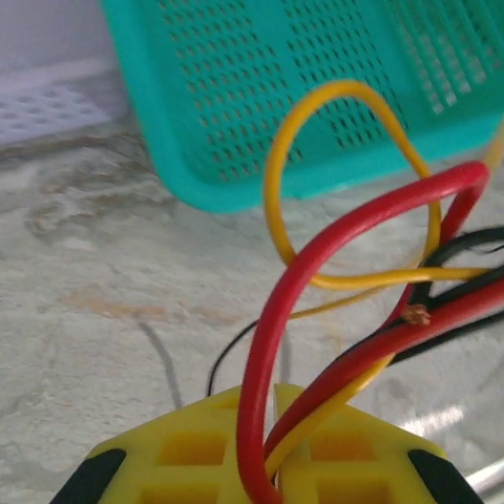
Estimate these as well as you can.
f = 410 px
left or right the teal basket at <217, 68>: left
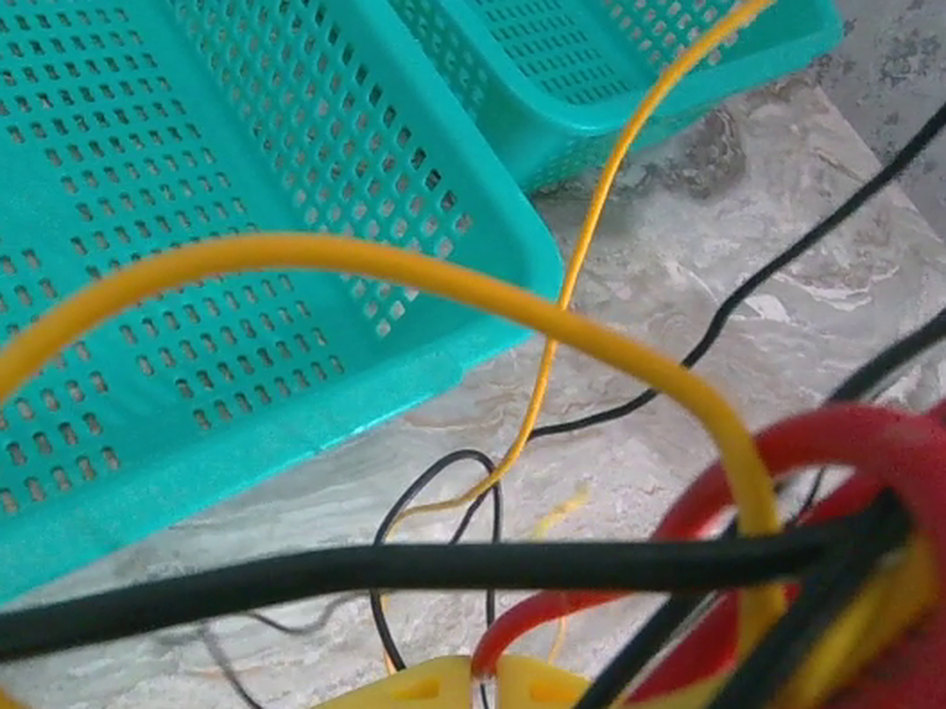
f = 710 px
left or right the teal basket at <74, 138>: left
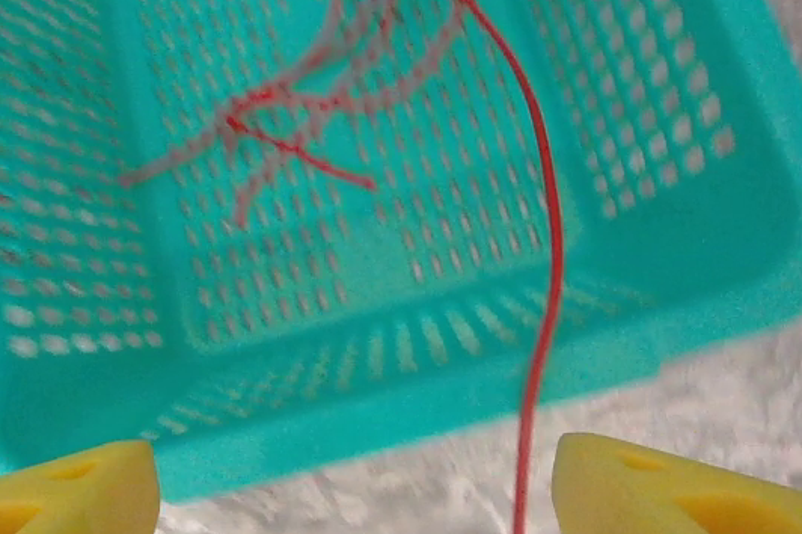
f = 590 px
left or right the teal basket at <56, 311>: left
